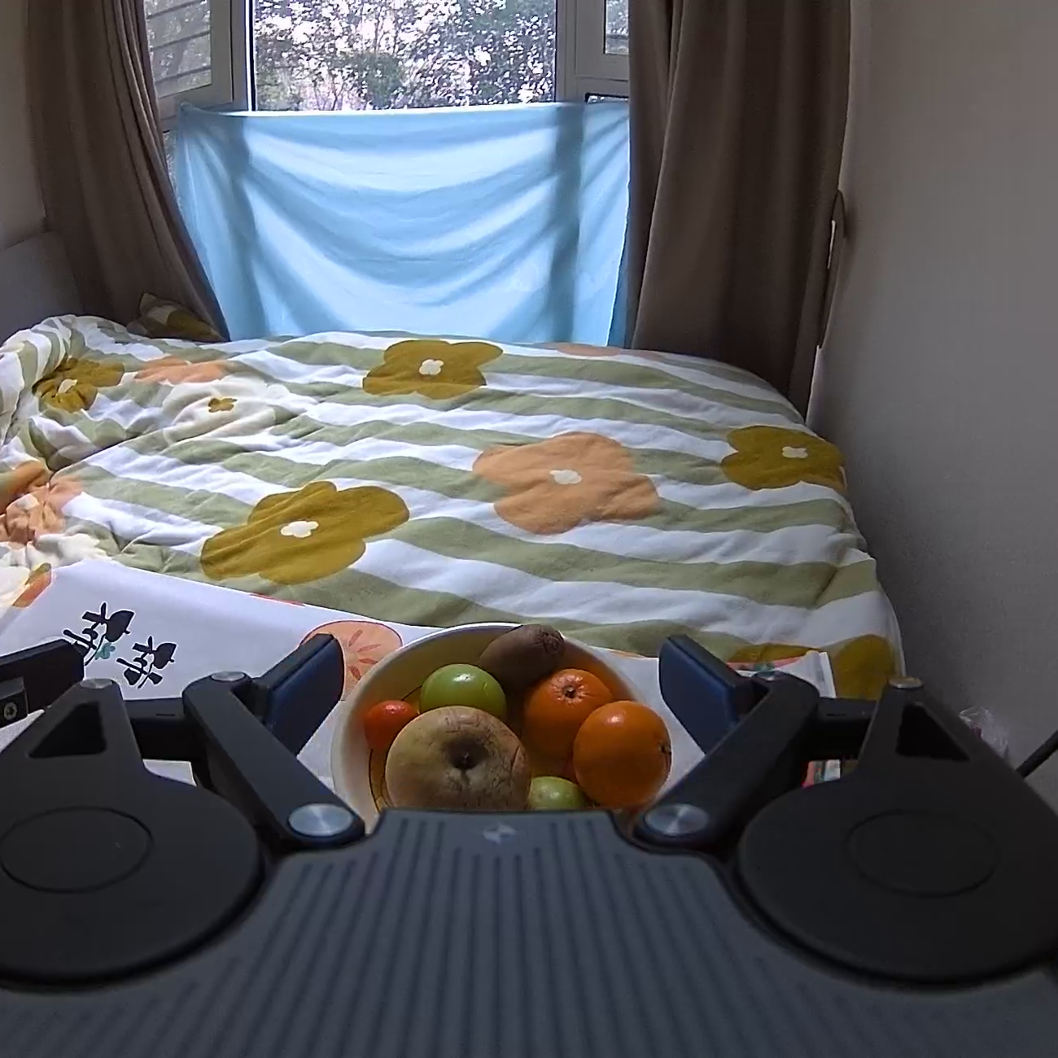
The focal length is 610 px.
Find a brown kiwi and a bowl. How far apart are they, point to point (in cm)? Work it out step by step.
Brown kiwi: at (518, 659), depth ≈ 38.2 cm
Bowl: at (359, 776), depth ≈ 34.3 cm
Offset across the image ≈ 12.1 cm
Depth offset = 38.2 − 34.3 = 3.9 cm
Distance = √(offset across the image² + depth offset²) = √(12.1² + 3.9²) = 12.7 cm
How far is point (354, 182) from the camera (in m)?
1.468
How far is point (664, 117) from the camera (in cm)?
116.4
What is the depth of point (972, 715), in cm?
62.2
